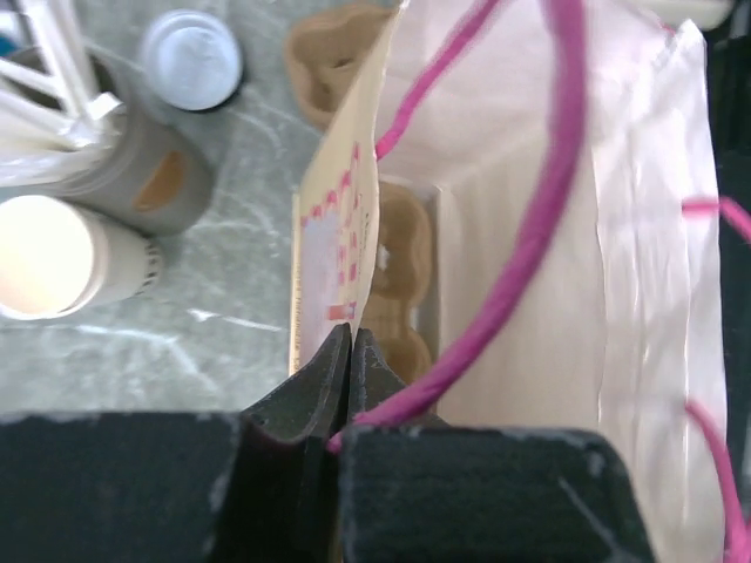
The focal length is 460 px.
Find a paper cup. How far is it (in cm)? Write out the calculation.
Pixel: (68, 258)
Opposite edges: (81, 209), (81, 307)
Size in the image = 307 - 209 = 98 px
Actual size ~ 7.2 cm
Depth = focal length * actual size / size in the image = 460 * 7.2 / 98 = 33.8 cm
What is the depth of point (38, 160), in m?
0.25
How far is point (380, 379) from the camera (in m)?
0.10
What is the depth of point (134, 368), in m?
0.44
